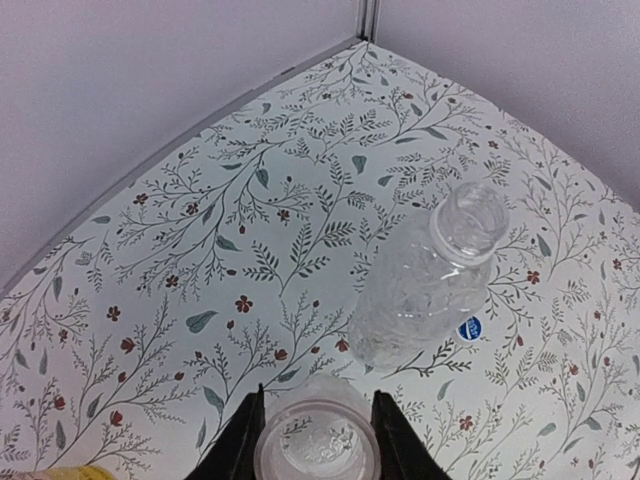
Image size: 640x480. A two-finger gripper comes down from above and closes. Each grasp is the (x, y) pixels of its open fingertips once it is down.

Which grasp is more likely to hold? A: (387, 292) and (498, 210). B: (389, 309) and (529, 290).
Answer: A

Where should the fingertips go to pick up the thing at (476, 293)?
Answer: [[455, 184], [467, 334]]

